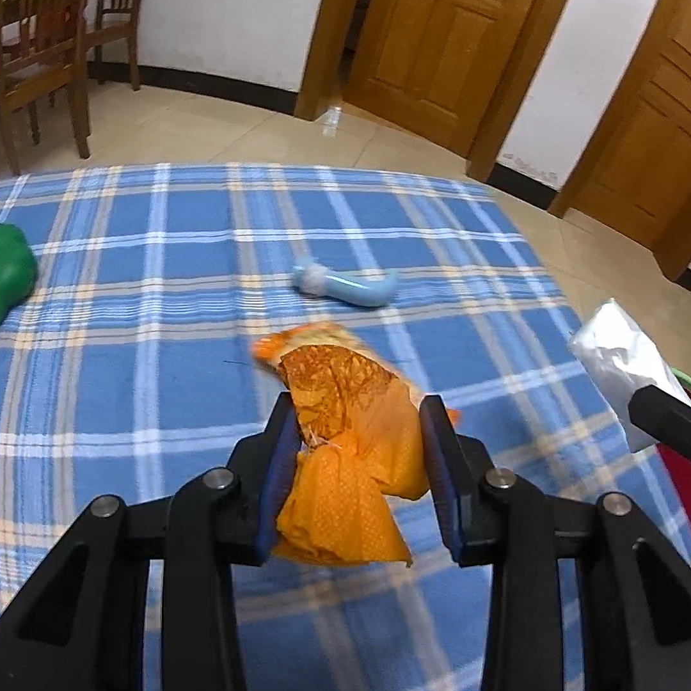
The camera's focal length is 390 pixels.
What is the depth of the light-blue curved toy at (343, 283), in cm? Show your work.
Actual size ≈ 6.8 cm
Endpoints: (292, 277), (396, 291)
Apparent size = √((396 - 292)² + (291 - 277)²) = 105 px
Depth = focal length × actual size / apparent size = 390 × 6.8 / 105 = 25.3 cm
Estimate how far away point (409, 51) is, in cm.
172.4
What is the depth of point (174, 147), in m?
1.380
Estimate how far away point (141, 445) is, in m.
0.160
